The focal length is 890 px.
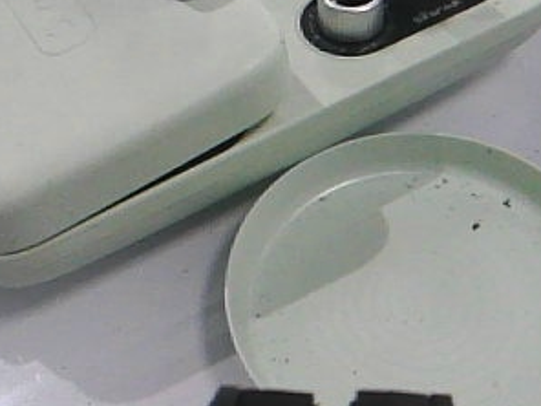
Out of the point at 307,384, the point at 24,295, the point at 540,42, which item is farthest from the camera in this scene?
the point at 540,42

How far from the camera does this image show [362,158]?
1.532 feet

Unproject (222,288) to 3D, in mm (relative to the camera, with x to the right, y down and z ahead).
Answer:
(-24, 42, 442)

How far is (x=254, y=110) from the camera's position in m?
0.403

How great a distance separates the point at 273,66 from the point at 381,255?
111mm

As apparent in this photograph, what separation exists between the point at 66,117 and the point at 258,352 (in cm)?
13.4

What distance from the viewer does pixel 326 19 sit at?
0.448 metres

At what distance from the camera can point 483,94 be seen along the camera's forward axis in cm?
51.2

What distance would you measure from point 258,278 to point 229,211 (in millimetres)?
48

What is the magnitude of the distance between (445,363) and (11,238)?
7.76 inches

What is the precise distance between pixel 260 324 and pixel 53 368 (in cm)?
9.7

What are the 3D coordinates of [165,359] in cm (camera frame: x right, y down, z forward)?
(-4.9, 7.3, 42.0)

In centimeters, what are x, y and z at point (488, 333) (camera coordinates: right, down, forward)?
(10.3, 6.1, 41.3)

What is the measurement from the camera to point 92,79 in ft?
1.271

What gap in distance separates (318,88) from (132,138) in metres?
0.104

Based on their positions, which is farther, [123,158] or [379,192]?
[379,192]

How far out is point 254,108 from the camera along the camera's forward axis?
40.2 centimetres

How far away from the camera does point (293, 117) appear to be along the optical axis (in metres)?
0.426

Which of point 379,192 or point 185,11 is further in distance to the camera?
point 379,192

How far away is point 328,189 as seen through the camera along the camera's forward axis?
46.6 centimetres

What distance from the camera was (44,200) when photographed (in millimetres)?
371

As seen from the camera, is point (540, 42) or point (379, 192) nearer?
point (379, 192)

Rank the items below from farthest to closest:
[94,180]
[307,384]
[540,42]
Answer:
[540,42]
[307,384]
[94,180]
